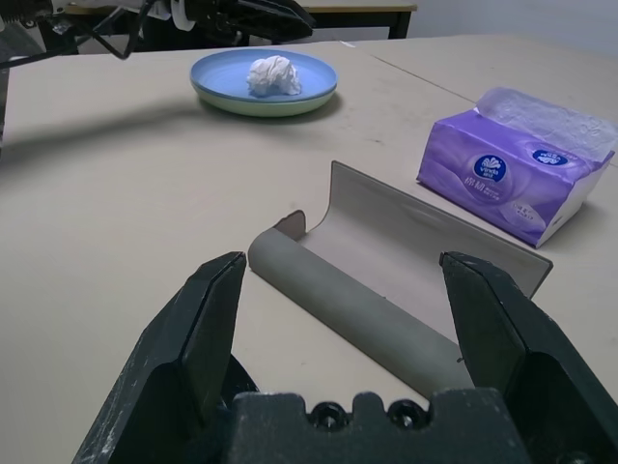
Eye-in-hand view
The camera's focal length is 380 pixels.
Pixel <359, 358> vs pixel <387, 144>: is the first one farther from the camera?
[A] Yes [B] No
B
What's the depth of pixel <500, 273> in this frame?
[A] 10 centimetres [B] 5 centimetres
A
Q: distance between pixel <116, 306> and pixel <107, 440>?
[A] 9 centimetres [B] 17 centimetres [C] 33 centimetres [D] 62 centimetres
B
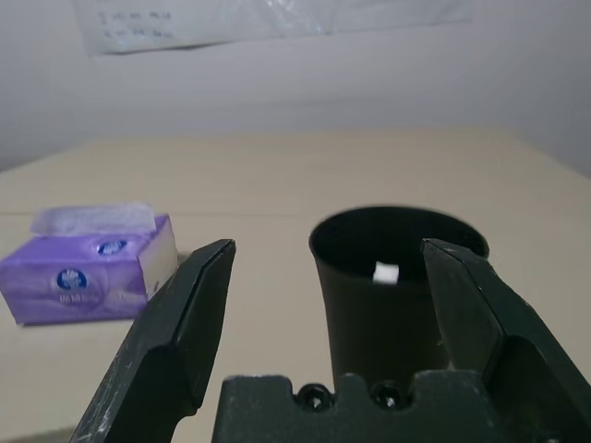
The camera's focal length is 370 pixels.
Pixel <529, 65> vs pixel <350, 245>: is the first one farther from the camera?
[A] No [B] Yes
B
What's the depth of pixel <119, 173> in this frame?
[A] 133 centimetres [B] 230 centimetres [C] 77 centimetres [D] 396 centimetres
C
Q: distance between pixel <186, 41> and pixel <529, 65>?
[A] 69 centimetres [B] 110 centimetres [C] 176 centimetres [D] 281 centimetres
B
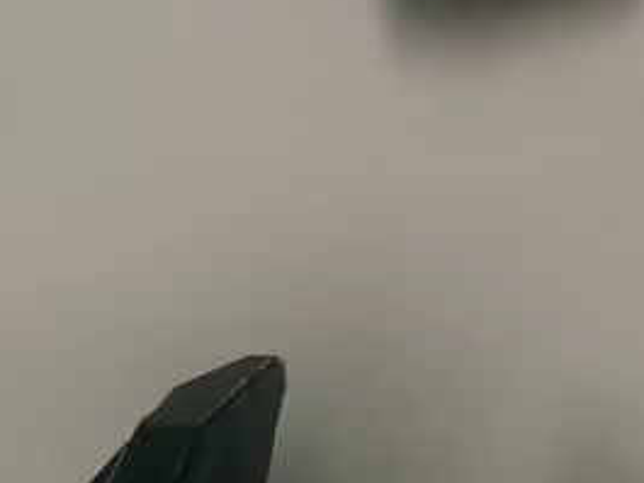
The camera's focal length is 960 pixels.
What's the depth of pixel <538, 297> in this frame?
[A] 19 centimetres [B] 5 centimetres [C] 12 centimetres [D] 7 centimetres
A
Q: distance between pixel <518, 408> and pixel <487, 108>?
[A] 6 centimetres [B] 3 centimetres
A
